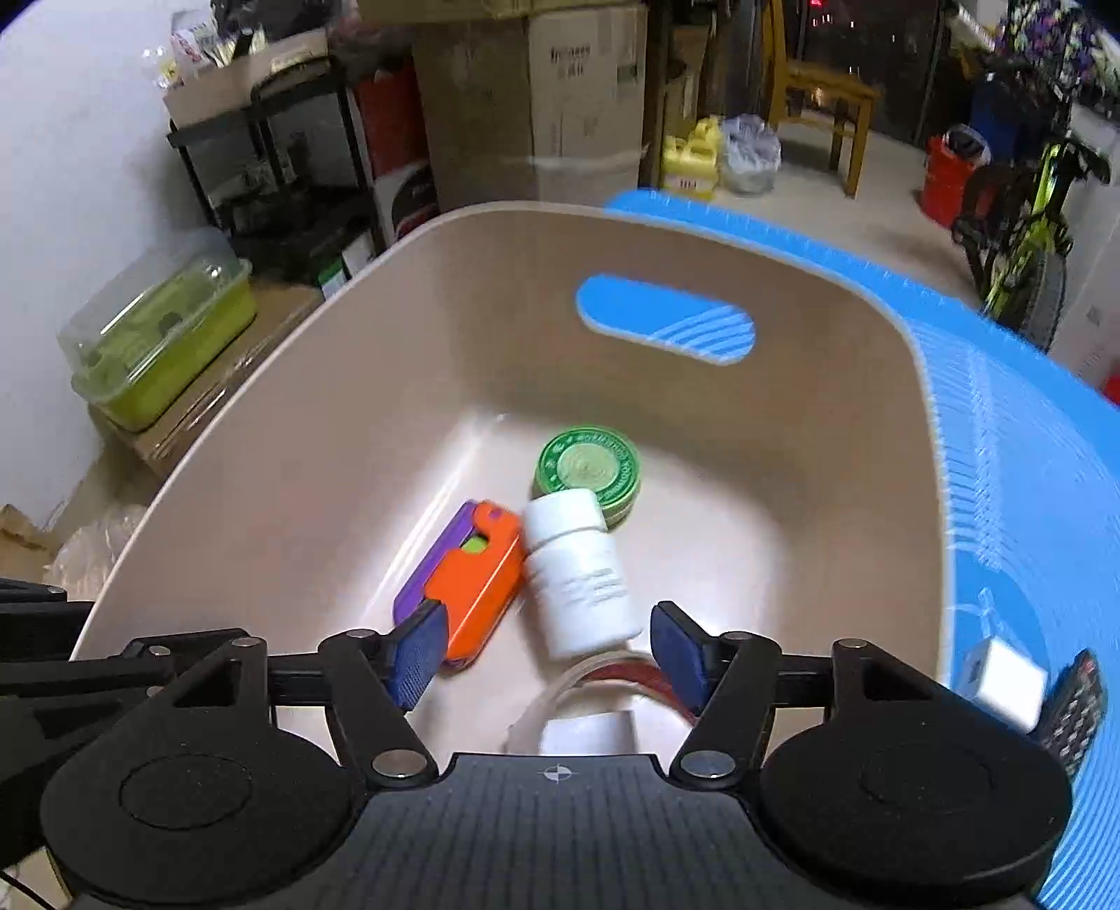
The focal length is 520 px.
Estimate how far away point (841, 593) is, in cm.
16.2
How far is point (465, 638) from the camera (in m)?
0.199
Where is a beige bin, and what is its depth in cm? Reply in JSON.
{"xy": [787, 513], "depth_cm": 23.4}
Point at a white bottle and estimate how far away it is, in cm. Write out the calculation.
Position in the image: (573, 570)
Opposite edges: (549, 495), (601, 650)
Span in the image = sqrt((601 - 549)^2 + (650 - 495)^2) = 163 px
Actual span: about 6.2 cm
Distance from the camera = focal length * actual span / span in the image = 520 * 6.2 / 163 = 19.8 cm
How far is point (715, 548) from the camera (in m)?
0.239
